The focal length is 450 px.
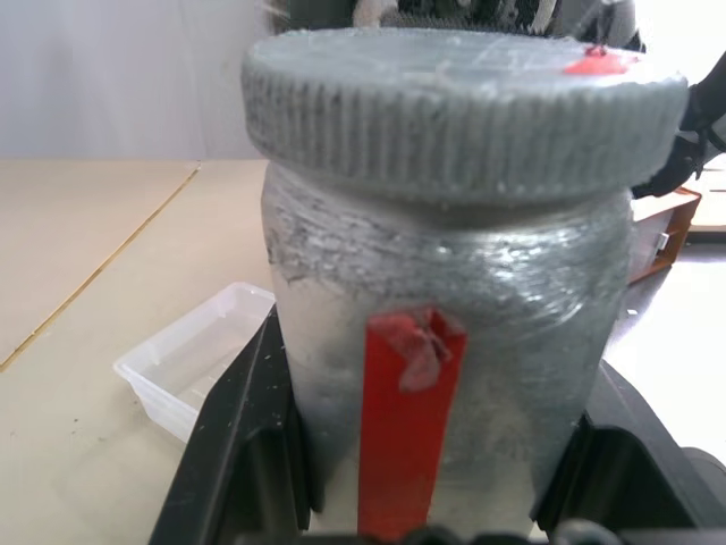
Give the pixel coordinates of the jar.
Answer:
(444, 341)

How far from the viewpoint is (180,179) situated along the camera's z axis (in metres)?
0.59

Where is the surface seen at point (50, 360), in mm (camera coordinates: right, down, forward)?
(-213, 58, 296)

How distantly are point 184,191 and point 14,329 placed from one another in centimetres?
27.4

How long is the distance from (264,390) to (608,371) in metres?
0.05

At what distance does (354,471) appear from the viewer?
0.06 meters

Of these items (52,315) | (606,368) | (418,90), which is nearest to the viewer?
(418,90)

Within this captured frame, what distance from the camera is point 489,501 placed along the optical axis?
2.44 inches

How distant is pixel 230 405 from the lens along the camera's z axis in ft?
0.20

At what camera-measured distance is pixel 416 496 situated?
61mm

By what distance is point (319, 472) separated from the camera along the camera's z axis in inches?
2.56

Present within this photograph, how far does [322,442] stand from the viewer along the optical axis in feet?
0.20

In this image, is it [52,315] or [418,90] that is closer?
[418,90]

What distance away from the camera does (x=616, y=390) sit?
66 mm

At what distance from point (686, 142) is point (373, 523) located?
1.284ft

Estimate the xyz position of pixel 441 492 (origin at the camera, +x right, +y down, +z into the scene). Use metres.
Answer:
(0.010, 0.030, 0.060)
